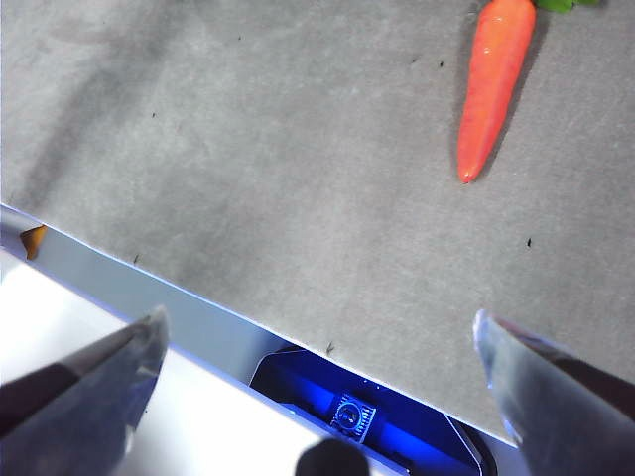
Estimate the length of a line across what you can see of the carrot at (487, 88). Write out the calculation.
Physical span ≈ 3.1 cm
Edges: (469, 84), (511, 95)
Span in the image = √((511 − 469)² + (95 − 84)²) = 43 px
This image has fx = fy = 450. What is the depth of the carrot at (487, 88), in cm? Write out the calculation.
Distance from the camera = focal length × physical span / span in the image = 450 × 3.1 / 43 = 32.4 cm
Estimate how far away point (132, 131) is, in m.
0.482
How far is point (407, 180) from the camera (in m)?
0.355
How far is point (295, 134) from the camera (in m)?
0.405
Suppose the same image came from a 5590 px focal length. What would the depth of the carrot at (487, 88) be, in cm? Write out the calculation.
Distance from the camera = focal length × physical span / span in the image = 5590 × 3.1 / 43 = 403.0 cm
